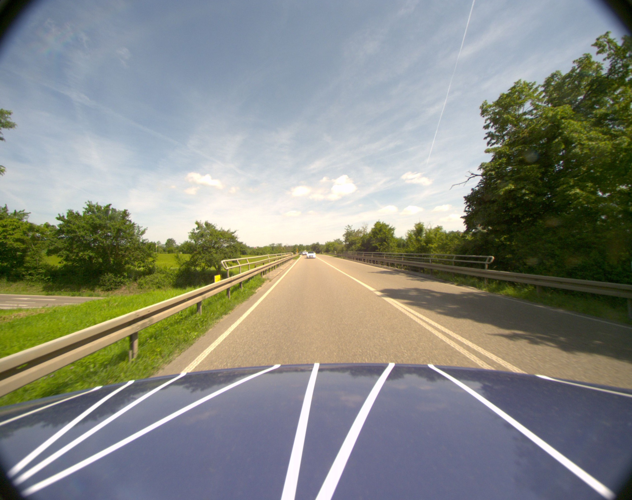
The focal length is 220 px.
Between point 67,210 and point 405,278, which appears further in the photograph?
point 67,210

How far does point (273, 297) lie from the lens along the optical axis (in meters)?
8.28

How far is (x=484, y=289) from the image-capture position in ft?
29.5

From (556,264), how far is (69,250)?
5050 centimetres

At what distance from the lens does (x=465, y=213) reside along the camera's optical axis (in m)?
12.3

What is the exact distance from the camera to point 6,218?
30437mm

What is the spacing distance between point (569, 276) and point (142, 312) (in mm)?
14170

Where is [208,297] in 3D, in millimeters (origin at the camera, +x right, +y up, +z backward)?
(-2773, -1157, -5673)

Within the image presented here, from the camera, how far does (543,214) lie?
10.3 m

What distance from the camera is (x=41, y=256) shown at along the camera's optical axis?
3090cm

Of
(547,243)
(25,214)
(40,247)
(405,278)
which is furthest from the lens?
(25,214)

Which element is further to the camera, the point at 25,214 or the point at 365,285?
the point at 25,214

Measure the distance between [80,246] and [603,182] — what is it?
148ft

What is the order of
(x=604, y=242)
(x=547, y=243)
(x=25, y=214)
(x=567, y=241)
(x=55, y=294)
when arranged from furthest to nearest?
1. (x=25, y=214)
2. (x=55, y=294)
3. (x=547, y=243)
4. (x=567, y=241)
5. (x=604, y=242)

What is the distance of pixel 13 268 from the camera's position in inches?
1218

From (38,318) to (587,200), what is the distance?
18893mm

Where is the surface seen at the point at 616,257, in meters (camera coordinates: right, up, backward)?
(9.28, -0.15, -6.89)

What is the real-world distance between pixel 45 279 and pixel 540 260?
52189 mm

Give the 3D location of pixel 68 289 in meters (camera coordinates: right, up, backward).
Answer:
(-33.86, -4.97, -30.16)

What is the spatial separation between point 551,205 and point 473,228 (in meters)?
3.18

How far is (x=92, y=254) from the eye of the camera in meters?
28.2

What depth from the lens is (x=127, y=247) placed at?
97.8 ft

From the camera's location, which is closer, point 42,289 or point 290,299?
point 290,299
